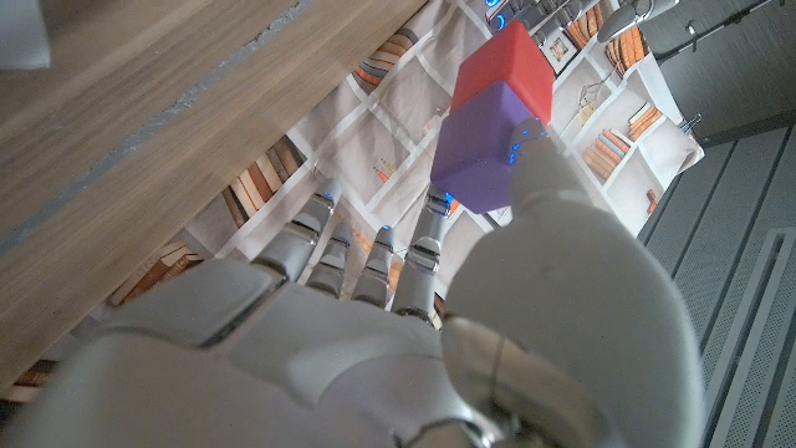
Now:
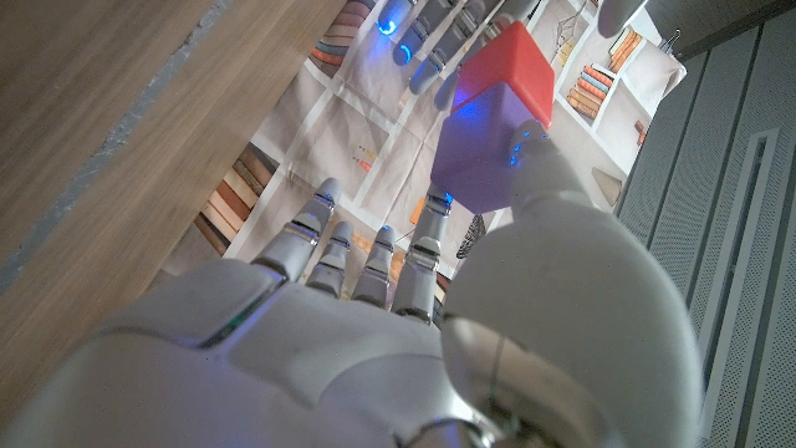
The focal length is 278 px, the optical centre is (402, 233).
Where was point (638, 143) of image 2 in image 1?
[648, 212]
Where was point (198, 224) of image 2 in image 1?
[225, 195]
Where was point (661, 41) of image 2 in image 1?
[681, 121]
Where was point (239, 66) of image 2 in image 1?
[292, 67]
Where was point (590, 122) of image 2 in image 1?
[602, 181]
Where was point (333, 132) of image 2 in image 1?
[360, 141]
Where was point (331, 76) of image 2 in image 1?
[368, 93]
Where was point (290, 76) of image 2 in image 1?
[332, 85]
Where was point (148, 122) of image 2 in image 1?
[210, 95]
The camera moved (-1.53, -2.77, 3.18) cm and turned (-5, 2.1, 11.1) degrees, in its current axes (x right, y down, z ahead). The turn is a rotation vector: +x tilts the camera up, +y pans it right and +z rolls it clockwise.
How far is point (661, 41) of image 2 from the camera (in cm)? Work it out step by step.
In image 1: (681, 121)
Lens distortion: small, but non-square pixels can throw off triangulation
Depth by eye: about 79.8 cm
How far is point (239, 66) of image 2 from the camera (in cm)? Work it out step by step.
In image 1: (292, 67)
Lens distortion: small, but non-square pixels can throw off triangulation
Depth by eye: about 33.4 cm
